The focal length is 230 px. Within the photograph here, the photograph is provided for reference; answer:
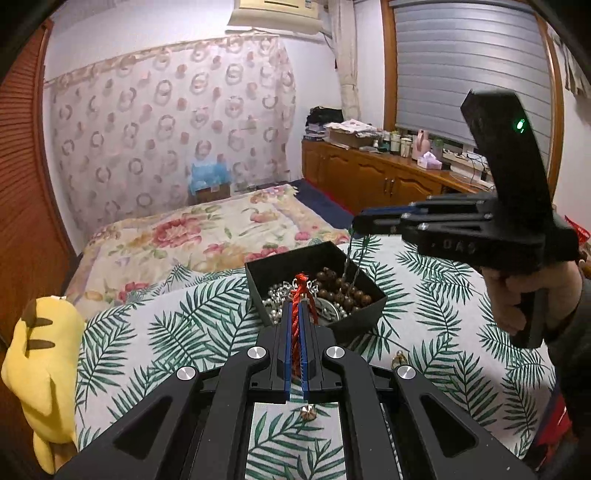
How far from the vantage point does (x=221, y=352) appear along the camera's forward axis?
0.771 ft

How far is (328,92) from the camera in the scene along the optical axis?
195.1 cm

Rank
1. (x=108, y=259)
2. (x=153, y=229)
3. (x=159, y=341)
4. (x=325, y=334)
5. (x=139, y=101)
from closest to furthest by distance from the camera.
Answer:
(x=325, y=334)
(x=159, y=341)
(x=108, y=259)
(x=153, y=229)
(x=139, y=101)

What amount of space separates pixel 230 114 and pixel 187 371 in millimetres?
2129

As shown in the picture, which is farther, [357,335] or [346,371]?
[357,335]

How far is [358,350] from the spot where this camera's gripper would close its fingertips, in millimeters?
154

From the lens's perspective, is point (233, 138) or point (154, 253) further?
point (233, 138)

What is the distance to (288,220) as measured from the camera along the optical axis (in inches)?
43.70

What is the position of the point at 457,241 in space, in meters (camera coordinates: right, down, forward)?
(0.085, -0.005, 0.097)

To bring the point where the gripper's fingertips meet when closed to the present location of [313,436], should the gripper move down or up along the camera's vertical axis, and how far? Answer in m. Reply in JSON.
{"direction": "down", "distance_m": 0.137}

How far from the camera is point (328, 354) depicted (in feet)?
0.254

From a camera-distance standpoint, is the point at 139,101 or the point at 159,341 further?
the point at 139,101

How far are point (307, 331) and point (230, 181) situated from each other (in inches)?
79.74

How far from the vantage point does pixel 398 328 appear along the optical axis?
0.858 feet

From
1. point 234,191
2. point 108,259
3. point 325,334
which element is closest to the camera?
point 325,334

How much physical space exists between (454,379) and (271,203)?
1.232 m

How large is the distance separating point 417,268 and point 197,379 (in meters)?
0.388

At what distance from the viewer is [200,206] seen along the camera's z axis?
4.113 feet

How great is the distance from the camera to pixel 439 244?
0.344 ft

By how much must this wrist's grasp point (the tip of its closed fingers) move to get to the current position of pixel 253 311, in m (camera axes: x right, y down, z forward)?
(-0.055, 0.045, 0.158)

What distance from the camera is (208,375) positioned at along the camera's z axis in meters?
0.071

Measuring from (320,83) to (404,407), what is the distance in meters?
2.556

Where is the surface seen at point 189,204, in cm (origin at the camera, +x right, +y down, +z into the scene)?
(-97.4, -43.0, 190.8)

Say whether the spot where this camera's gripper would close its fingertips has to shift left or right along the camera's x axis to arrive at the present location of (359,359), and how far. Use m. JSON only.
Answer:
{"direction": "right", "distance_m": 0.024}

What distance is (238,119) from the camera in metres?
1.752

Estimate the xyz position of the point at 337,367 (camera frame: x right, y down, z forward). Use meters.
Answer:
(0.015, 0.041, 0.073)

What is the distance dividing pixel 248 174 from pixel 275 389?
2.169 meters
